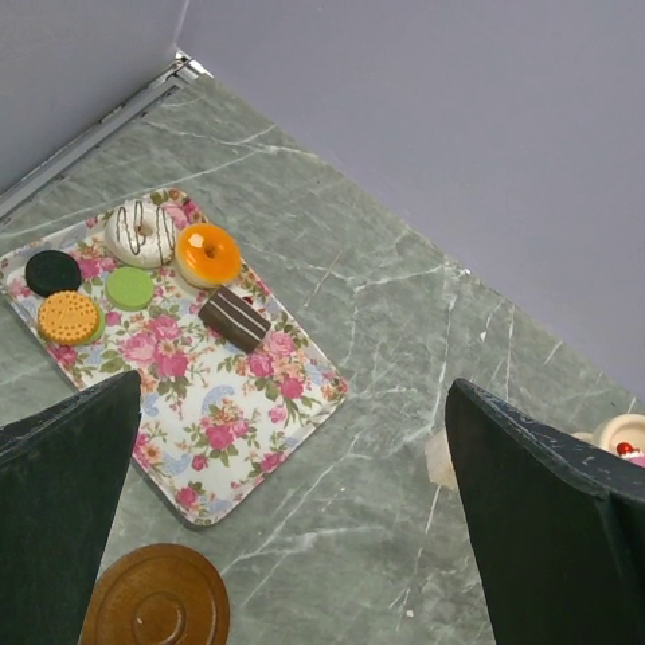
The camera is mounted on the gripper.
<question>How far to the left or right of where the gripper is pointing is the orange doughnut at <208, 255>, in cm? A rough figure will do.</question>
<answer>10 cm to the left</answer>
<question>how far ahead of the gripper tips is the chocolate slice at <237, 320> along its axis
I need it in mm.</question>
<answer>249 mm</answer>
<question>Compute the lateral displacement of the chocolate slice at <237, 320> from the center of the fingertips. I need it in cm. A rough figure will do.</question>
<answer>7 cm to the left</answer>
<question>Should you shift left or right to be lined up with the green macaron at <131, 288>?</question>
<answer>left</answer>
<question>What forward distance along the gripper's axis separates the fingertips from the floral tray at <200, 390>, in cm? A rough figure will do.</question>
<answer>18 cm</answer>
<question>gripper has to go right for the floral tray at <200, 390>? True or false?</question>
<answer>false</answer>
